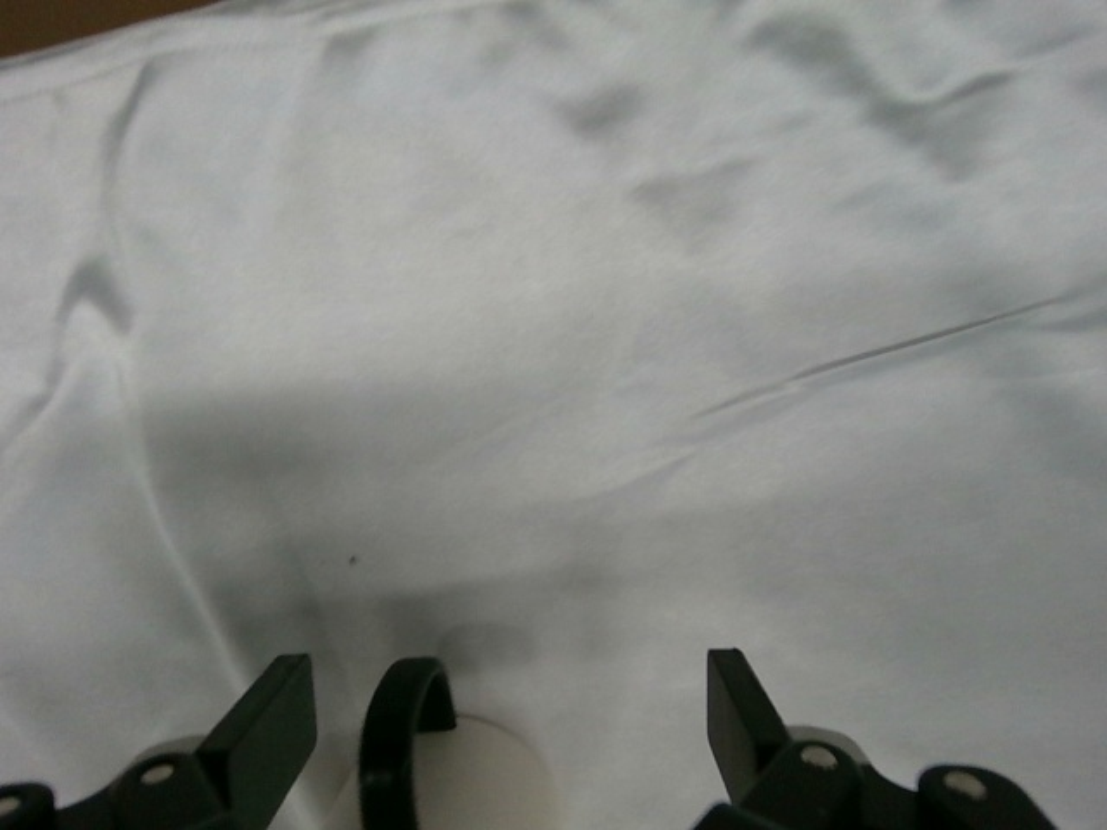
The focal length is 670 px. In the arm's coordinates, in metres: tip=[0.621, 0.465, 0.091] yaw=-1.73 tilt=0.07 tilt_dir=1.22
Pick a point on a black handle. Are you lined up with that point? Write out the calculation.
Black handle: pixel (403, 746)
Spot straight below the gripper: (543, 550)
Gap right in the picture ≈ -0.035 m
Gap up in the picture ≈ -0.038 m
Picture right, in the arm's axes = (cos(yaw), sin(yaw)) = (cos(-1.73), sin(-1.73)) = (-0.159, -0.987)
Picture up, in the arm's axes = (-sin(yaw), cos(yaw)) = (0.987, -0.159)
Move = gap right × picture right + gap up × picture up = -0.035 × (-0.159, -0.987) + (-0.038) × (0.987, -0.159) = (-0.032, 0.041) m
New position = tip + move = (0.621, 0.465) + (-0.032, 0.041) = (0.589, 0.506) m
Distance to move = √((-0.032)² + 0.041²) = 0.052 m
Lined up (within 0.02 m)? 0.052 ≥ 0.02, so no
